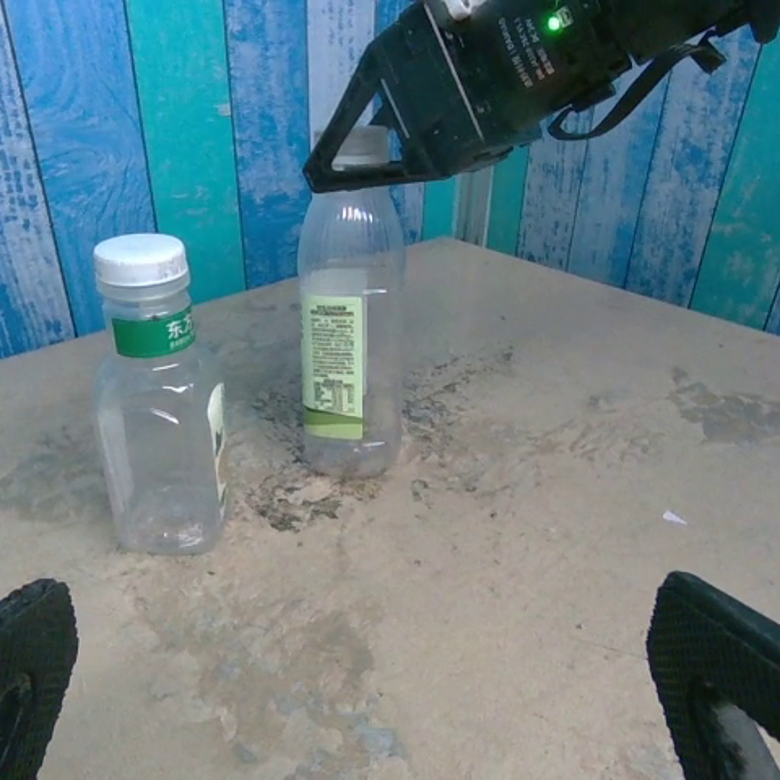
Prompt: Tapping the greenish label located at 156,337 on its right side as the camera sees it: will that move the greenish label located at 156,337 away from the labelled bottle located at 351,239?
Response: yes

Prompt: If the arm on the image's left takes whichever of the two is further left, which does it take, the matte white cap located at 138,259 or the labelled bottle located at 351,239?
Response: the matte white cap

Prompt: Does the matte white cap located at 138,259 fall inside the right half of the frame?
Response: no

